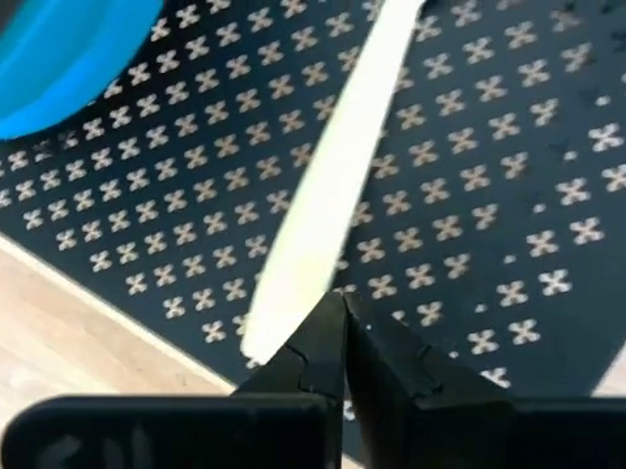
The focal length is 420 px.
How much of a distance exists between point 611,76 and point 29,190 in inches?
7.46

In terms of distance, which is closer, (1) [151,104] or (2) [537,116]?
(2) [537,116]

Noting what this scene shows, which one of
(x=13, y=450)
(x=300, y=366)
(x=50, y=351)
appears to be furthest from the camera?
(x=50, y=351)

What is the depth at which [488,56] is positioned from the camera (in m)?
0.12

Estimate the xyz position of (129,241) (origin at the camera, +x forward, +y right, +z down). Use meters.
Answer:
(0.143, -0.063, 0.002)

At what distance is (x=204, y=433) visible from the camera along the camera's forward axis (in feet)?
0.11

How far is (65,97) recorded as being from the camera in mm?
121

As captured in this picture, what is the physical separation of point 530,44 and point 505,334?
80 millimetres

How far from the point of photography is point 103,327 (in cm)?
30.3

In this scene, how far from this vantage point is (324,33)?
128 millimetres

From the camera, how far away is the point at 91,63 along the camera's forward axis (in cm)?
11.6

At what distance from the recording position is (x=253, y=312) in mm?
130

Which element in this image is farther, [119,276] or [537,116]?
[119,276]

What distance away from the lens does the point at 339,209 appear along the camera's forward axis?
123 mm

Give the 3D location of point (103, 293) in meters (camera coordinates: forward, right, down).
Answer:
(0.146, -0.074, 0.021)

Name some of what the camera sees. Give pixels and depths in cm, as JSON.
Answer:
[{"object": "thin pale yellow strip", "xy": [330, 196], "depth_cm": 12.3}]

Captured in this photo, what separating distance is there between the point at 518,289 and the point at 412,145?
0.165 feet

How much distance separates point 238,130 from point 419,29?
0.203ft
